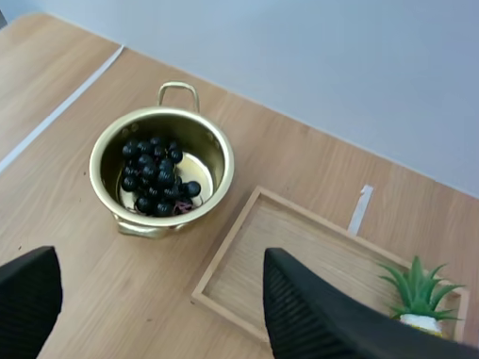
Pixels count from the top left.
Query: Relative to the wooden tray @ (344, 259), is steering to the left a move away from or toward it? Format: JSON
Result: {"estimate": "away from"}
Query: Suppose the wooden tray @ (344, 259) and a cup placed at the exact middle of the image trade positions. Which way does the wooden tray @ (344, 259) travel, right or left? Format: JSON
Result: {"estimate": "left"}
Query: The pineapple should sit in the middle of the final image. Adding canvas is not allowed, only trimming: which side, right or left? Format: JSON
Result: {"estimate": "left"}
